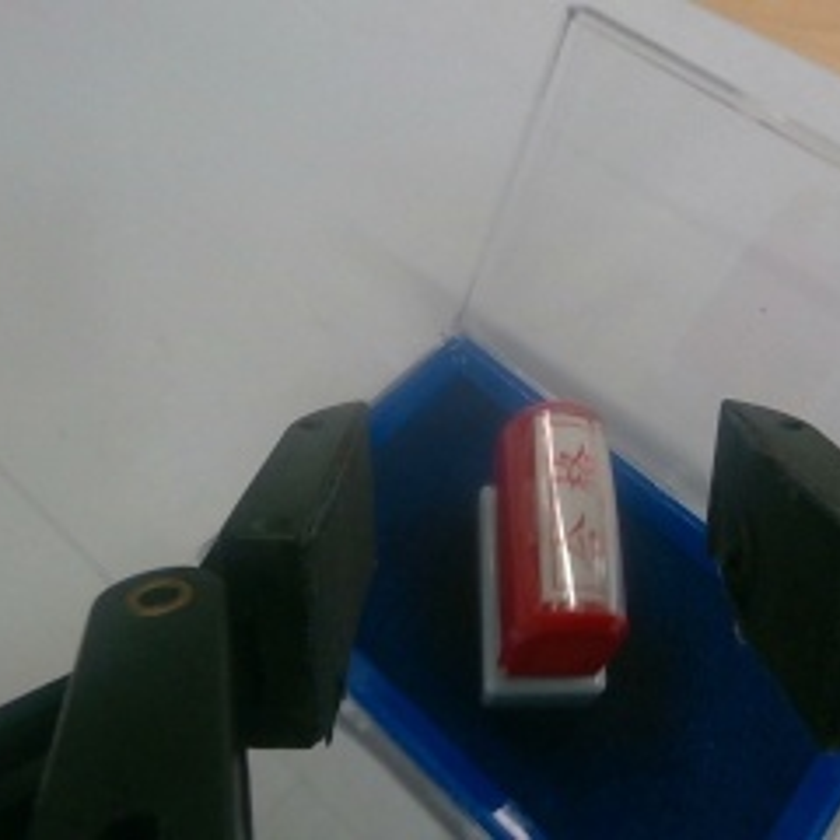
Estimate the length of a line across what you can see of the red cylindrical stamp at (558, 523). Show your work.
Actual size ≈ 5.0 cm
Edge pixels: (554, 403), (564, 673)
Apparent size = √((564 - 554)² + (673 - 403)²) = 270 px
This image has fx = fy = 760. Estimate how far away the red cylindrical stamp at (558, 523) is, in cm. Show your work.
Depth = focal length × actual size / apparent size = 760 × 5.0 / 270 = 14.1 cm
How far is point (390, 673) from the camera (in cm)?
15.9
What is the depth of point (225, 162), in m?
0.253
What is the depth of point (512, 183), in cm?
25.3
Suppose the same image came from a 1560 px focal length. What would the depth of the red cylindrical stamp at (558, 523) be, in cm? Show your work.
Depth = focal length × actual size / apparent size = 1560 × 5.0 / 270 = 28.9 cm
